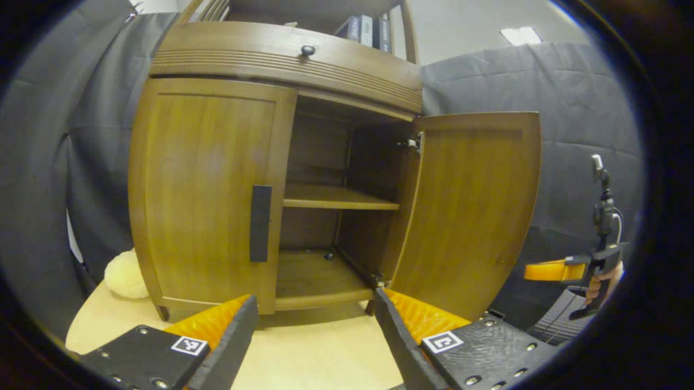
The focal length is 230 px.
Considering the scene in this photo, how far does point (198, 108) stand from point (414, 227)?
1.626 feet

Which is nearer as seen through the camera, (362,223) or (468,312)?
(468,312)

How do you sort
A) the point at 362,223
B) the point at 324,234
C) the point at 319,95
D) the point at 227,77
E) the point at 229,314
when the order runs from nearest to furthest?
the point at 229,314 < the point at 227,77 < the point at 319,95 < the point at 362,223 < the point at 324,234

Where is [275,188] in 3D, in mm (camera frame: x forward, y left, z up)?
(368, 124, 12)

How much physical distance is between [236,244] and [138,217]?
197 millimetres

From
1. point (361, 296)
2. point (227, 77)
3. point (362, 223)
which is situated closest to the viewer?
point (227, 77)

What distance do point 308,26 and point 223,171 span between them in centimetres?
82.6

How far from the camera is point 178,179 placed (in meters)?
0.29

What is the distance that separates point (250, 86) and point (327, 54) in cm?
17.7

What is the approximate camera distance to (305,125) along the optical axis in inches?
28.51

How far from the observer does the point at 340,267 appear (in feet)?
2.39

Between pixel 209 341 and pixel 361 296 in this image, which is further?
pixel 361 296

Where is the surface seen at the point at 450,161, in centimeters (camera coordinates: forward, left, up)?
(38.8, -20.0, 6.9)

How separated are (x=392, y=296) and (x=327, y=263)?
2.093 ft

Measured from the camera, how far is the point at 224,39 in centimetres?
26.3

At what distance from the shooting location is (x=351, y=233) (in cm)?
76.9

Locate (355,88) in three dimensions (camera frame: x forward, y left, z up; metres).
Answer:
(0.391, -0.023, 0.236)

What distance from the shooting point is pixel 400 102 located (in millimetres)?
435

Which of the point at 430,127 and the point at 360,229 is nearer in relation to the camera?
the point at 430,127

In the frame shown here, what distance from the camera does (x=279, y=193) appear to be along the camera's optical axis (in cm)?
37.4

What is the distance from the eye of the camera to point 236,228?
1.155 feet

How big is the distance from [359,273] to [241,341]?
0.62m

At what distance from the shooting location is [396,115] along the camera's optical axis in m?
0.45
